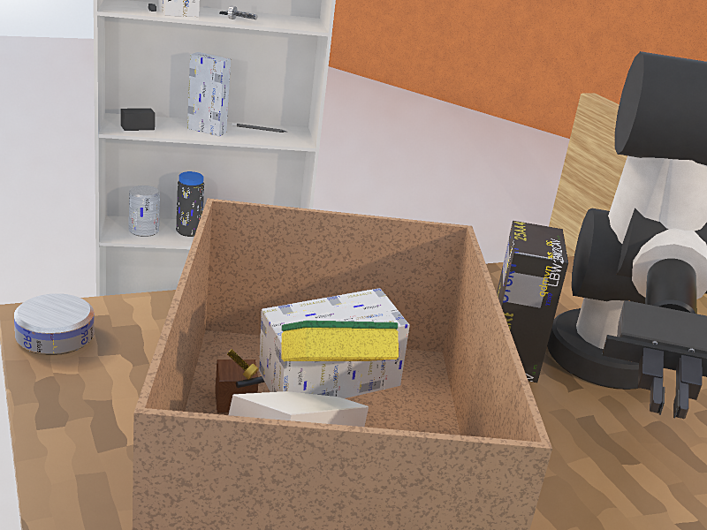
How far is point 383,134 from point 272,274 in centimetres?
312.9

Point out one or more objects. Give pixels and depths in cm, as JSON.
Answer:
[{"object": "sponge", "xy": [339, 341], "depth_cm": 72.6}, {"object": "box", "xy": [532, 289], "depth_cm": 97.0}]

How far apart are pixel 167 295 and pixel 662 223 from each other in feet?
1.971

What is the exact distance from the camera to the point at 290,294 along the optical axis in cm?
101.1

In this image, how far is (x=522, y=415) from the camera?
2.253 ft

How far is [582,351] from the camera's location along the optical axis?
1032mm

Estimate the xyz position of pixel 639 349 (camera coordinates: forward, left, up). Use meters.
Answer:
(0.837, -0.277, -0.082)

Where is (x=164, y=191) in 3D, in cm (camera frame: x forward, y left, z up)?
(221.1, 48.3, 18.9)

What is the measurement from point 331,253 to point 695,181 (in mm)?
401

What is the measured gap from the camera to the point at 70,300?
99.1 cm

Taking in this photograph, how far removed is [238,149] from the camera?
219.1 cm

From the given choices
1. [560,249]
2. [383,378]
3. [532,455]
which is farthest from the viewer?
[560,249]

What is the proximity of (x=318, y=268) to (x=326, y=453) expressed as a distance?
1.301ft

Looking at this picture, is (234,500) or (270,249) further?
(270,249)

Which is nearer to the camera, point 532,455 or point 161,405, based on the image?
point 532,455

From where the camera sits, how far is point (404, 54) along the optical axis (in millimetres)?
4799

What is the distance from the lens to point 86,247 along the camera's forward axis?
2.655 m

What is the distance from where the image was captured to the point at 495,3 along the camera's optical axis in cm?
439.7
